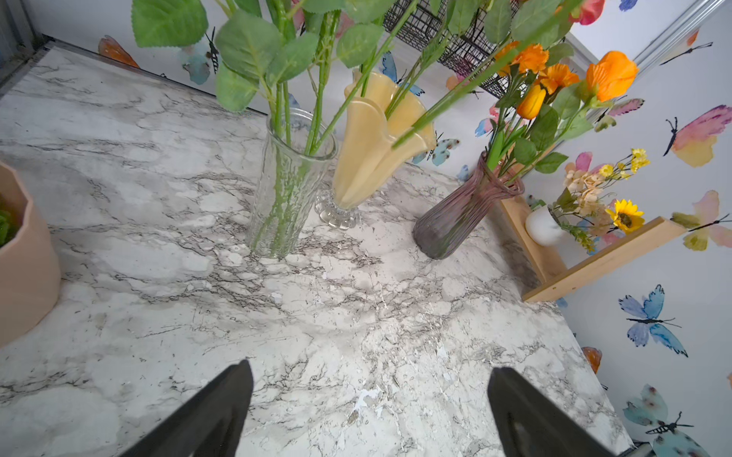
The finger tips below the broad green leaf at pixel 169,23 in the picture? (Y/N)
Y
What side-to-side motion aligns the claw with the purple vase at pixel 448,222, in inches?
Right by 5.9 in
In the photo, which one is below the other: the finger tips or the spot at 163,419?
The spot at 163,419
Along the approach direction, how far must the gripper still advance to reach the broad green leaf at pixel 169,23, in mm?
About 147 mm
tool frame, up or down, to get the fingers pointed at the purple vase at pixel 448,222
Down
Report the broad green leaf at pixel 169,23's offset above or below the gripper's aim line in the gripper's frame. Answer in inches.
Up by 5.0 in
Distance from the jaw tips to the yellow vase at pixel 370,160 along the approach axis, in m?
About 0.295 m
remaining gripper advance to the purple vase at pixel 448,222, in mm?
About 378 mm
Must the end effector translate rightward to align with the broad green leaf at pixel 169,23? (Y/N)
N
